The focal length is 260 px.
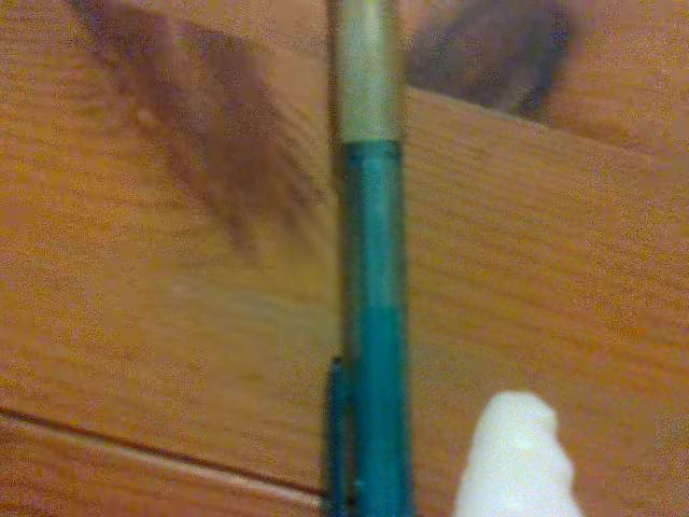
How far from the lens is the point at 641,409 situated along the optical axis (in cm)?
6.6

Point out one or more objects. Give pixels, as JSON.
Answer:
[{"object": "pen", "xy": [374, 323]}]
